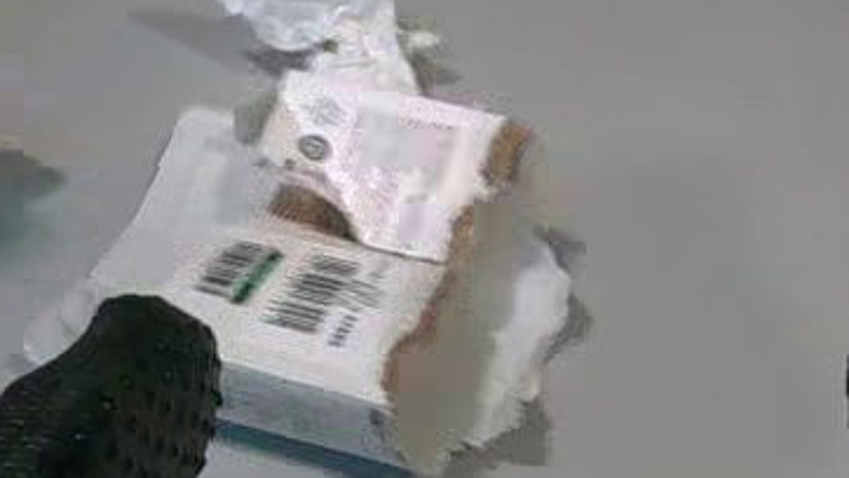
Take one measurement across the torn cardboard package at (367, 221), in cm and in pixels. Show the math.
True size ≈ 12.1 cm
Endpoints: (162, 156), (568, 285)
Size in the image = √((568 − 162)² + (285 − 156)²) = 426 px
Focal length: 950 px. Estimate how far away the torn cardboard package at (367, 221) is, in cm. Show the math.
Distance from the camera = focal length × true size ÷ size in the image = 950 × 12.1 ÷ 426 = 27.0 cm
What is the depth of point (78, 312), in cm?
21.7
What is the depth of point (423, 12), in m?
0.364
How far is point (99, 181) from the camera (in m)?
0.258
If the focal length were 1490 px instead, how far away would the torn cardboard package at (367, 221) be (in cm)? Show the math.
Distance from the camera = focal length × true size ÷ size in the image = 1490 × 12.1 ÷ 426 = 42.3 cm
